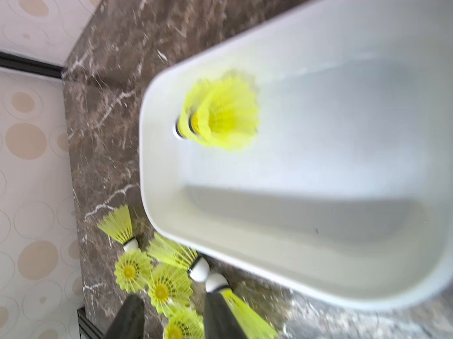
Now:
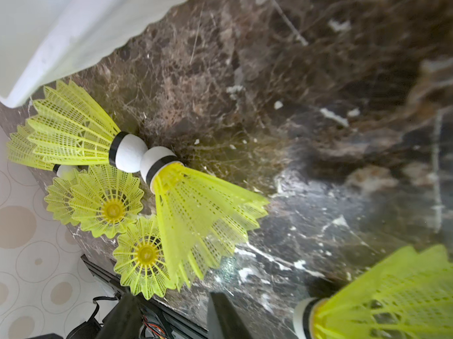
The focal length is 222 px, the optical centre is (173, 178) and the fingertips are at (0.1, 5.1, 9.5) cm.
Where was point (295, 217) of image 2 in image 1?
out of view
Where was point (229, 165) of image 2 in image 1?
[259, 304]
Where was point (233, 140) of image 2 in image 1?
[265, 293]
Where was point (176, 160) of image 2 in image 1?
[228, 287]
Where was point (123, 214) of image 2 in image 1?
[167, 298]
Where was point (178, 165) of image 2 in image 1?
[230, 292]
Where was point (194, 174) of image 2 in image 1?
[239, 301]
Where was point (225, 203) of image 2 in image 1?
[251, 325]
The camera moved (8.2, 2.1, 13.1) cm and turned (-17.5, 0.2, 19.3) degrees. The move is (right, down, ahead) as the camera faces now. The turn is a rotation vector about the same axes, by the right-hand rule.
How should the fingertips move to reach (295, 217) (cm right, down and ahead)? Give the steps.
Same point in image 1: out of view, so can't triangulate
Estimated depth ≈ 11.6 cm
Right of the camera = (x - centre x) * depth / focal length = (295 - 173) * 11.6 / 222 = 6.4 cm
Down from the camera = (y - centre y) * depth / focal length = (217 - 178) * 11.6 / 222 = 2.0 cm
Offset = (right, down, depth) - fingertips = (6.4, 2.0, 11.6) - (0.1, 5.1, 9.5) = (6.3, -3.1, 2.1) cm
Is that point where the fingertips would close? no
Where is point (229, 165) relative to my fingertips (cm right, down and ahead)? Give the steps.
Same point in image 1: (259, 304)
Lens distortion: small, but non-square pixels can throw off triangulation
Estimated depth ≈ 12.7 cm
Right of the camera = (x - centre x) * depth / focal length = (229 - 173) * 12.7 / 222 = 3.2 cm
Down from the camera = (y - centre y) * depth / focal length = (165 - 178) * 12.7 / 222 = -0.7 cm
Offset = (right, down, depth) - fingertips = (3.2, -0.7, 12.7) - (0.1, 5.1, 9.5) = (3.1, -5.8, 3.2) cm
Is that point where the fingertips would close? no
